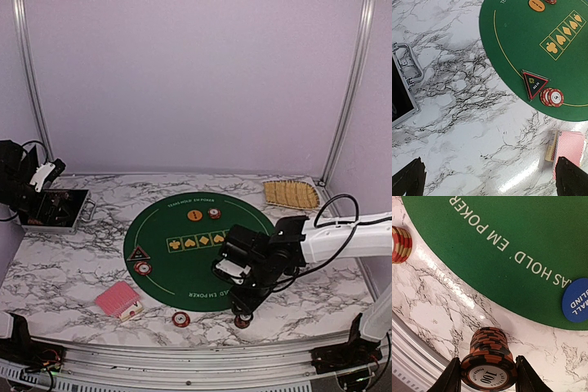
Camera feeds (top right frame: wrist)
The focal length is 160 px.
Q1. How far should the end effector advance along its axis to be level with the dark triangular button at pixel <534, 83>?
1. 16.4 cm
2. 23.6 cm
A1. 2

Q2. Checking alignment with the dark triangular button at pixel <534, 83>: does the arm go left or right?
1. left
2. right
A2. 2

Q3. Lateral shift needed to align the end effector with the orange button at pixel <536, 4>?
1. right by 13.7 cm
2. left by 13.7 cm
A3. 1

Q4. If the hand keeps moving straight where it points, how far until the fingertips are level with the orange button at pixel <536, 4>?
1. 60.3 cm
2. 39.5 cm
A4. 2

